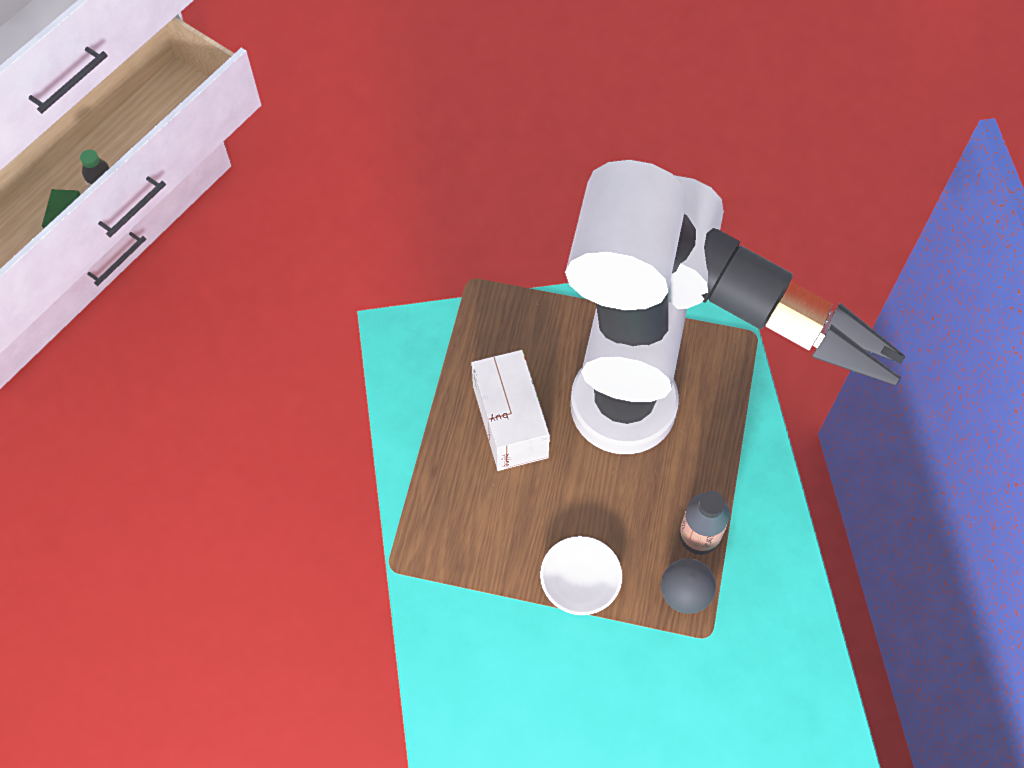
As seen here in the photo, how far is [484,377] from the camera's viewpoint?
5.312 feet

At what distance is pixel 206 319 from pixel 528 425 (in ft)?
3.868

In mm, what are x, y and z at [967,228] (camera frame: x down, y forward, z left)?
(-206, 1668, -604)

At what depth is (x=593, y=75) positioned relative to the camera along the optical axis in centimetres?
284.4

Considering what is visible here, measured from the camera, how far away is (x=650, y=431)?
1626mm

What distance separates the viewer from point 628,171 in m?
1.299

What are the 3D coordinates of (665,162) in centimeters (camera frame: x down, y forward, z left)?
(-48.1, 273.5, -33.3)

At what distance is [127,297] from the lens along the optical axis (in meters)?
2.584

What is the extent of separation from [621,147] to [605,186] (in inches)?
58.73

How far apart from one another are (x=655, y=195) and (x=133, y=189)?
4.043 ft

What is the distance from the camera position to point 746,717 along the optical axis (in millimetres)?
1499

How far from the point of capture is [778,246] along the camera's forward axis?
263.7 cm

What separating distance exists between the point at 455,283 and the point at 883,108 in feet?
3.432

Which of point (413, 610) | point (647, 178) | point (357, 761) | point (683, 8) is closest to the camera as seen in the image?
point (647, 178)

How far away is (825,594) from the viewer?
1567 mm

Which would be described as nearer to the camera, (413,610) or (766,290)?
(766,290)

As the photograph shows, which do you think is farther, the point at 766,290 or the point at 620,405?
the point at 620,405
